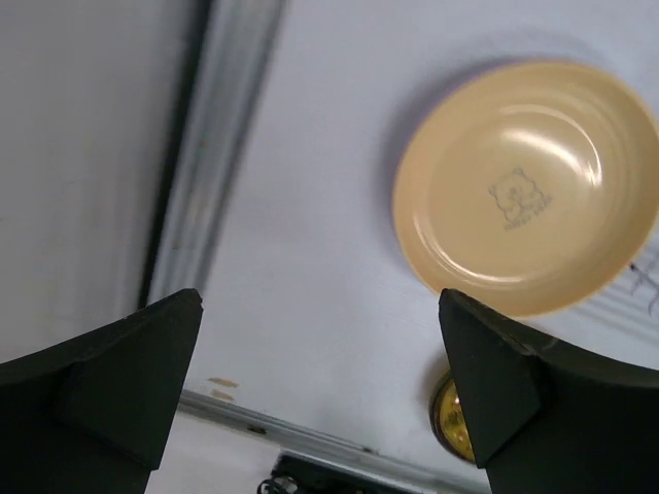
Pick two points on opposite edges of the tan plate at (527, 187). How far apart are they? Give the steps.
Real span: about 20.3 cm
Opposite edges: (526, 64), (526, 316)
Apparent span = 316 - 64 = 252 px
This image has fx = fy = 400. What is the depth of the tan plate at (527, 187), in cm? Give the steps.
Depth = focal length * real span / apparent span = 400 * 20.3 / 252 = 32.2 cm
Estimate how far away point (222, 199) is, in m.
0.359
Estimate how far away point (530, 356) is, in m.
0.081
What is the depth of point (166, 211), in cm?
41.0
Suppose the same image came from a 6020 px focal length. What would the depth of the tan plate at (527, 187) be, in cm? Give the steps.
Depth = focal length * real span / apparent span = 6020 * 20.3 / 252 = 484.9 cm
